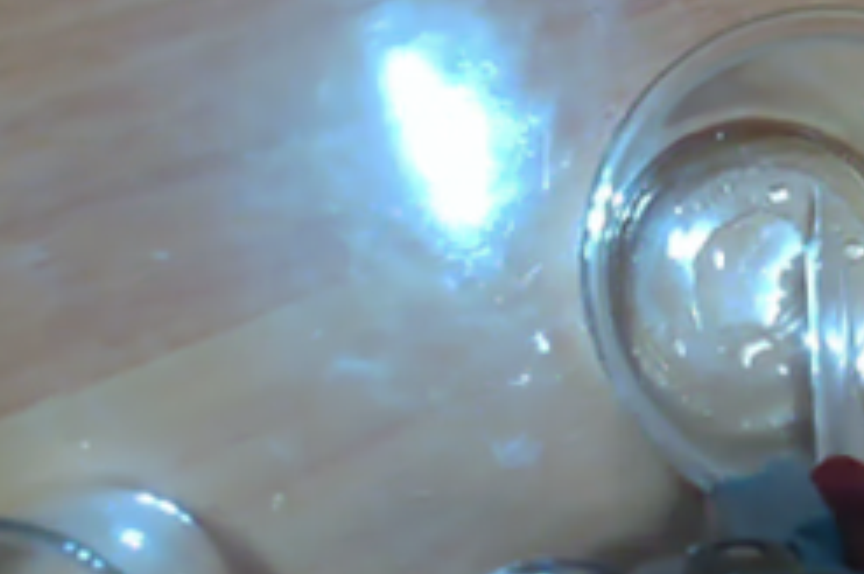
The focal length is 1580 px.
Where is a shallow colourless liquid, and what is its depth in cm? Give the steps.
Location: (708, 264)
Edges: (728, 438), (804, 132)
Apparent size = √((804 - 728)² + (438 - 132)²) = 315 px
Actual size ≈ 6.8 cm
Depth = focal length × actual size / apparent size = 1580 × 6.8 / 315 = 34.1 cm
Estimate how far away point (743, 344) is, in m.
0.341
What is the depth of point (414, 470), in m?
0.339
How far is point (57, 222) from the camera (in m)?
0.342
